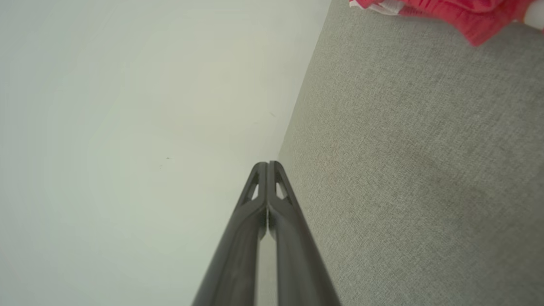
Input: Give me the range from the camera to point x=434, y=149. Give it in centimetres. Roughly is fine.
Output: Somewhere near 15 cm.
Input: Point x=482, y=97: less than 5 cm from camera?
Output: no
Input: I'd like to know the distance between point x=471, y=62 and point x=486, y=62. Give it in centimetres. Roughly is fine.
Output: My estimate is 1 cm.
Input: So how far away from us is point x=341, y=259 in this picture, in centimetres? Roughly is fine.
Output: Maybe 22 cm.
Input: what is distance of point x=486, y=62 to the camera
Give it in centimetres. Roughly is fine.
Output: The depth is 13 cm.
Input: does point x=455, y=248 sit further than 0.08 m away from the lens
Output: yes
